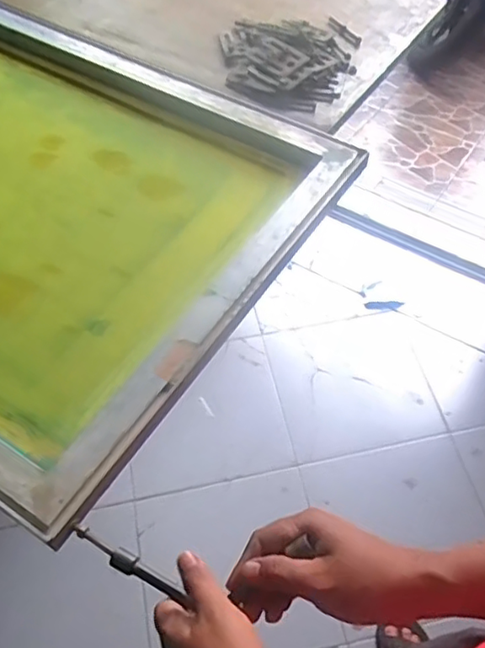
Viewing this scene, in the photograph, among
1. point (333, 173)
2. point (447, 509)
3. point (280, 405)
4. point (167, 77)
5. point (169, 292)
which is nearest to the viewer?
point (169, 292)

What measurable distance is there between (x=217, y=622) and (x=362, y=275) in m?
1.552

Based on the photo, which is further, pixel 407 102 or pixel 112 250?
pixel 407 102

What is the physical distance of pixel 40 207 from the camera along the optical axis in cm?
66.2

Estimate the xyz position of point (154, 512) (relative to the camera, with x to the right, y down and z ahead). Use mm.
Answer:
(-202, 435, 1396)

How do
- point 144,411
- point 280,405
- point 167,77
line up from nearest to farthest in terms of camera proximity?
point 144,411 < point 167,77 < point 280,405

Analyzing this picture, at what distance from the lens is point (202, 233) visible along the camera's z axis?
0.663 m

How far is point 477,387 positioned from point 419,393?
0.510ft

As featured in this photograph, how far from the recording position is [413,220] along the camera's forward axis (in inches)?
77.42

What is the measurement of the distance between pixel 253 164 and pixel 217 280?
20.5cm

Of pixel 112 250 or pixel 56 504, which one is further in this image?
pixel 112 250

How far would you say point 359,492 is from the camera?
1458mm

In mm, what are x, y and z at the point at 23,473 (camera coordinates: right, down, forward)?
(-171, 116, 476)

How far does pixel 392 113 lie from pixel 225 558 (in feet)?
5.857

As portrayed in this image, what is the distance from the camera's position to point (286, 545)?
1.355 ft

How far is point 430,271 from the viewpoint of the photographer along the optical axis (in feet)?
6.127

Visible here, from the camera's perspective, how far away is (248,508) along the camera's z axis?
4.746 ft

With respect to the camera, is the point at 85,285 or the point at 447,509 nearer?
the point at 85,285

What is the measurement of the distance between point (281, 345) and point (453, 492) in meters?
0.578

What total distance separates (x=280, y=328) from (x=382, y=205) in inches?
23.23

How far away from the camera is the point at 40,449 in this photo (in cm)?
51.3

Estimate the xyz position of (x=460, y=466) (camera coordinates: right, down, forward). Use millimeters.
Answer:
(528, 345, 1443)

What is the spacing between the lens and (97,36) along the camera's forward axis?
2.873 ft
